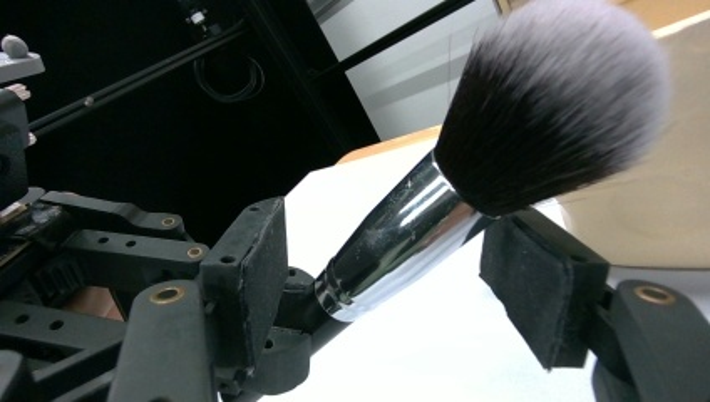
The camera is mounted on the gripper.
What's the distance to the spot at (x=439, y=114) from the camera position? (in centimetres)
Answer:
155.1 centimetres
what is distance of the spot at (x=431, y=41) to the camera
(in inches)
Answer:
53.5 inches
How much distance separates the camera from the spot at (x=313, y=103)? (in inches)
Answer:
58.4 inches
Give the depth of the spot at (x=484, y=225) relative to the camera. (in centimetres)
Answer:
8.2 centimetres
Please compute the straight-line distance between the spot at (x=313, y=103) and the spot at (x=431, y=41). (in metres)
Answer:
0.510 metres
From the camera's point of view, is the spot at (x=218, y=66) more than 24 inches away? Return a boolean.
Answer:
True
